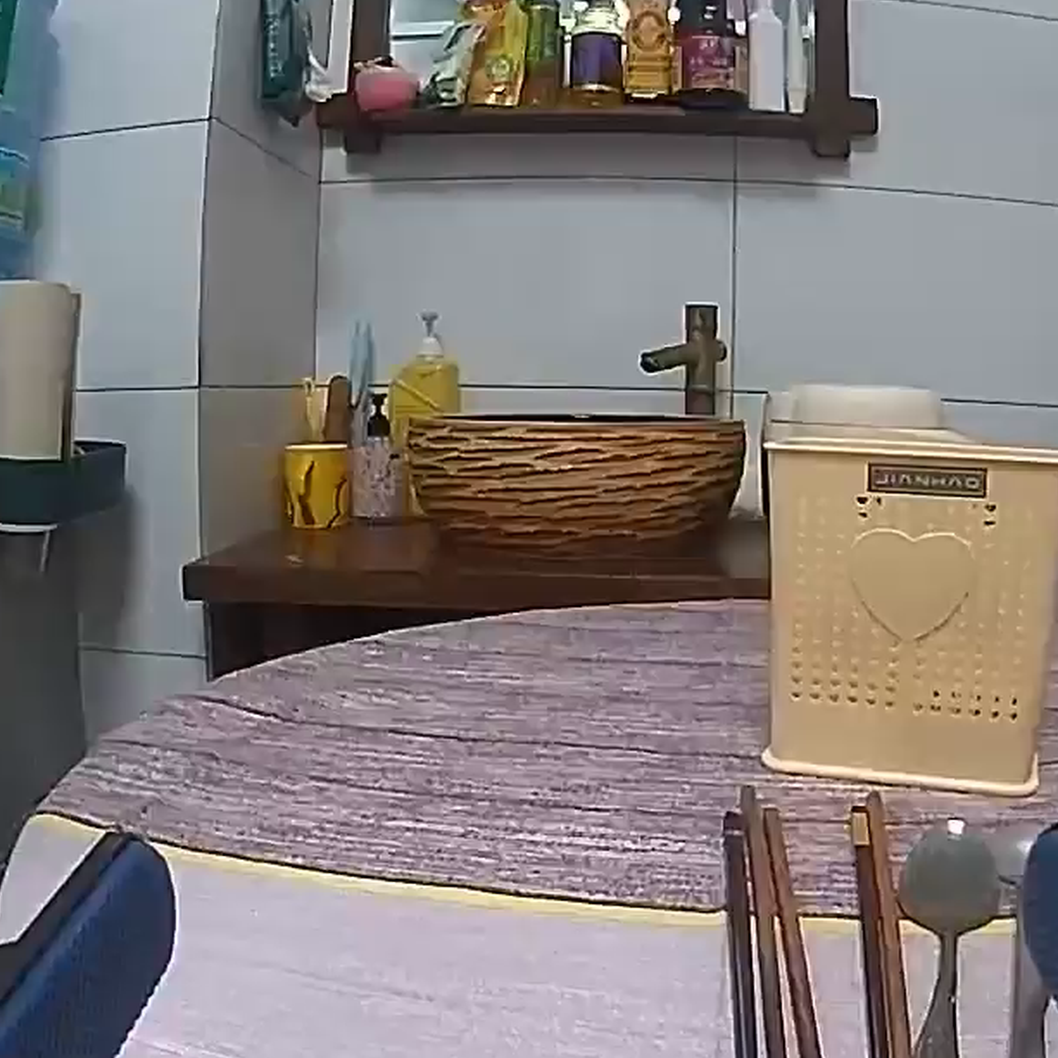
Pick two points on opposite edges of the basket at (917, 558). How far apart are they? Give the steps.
Physical span ≈ 13.1 cm
Edge pixels: (772, 595), (1056, 623)
Apparent span = √((1056 - 772)² + (623 - 595)²) = 285 px
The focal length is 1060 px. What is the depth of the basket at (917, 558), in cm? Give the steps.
Distance from the camera = focal length · physical span / apparent span = 1060 · 13.1 / 285 = 48.7 cm
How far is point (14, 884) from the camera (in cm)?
33.9
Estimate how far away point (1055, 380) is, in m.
1.44
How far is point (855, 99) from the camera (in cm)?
136.6
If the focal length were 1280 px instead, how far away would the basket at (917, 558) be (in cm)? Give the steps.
Distance from the camera = focal length · physical span / apparent span = 1280 · 13.1 / 285 = 58.8 cm
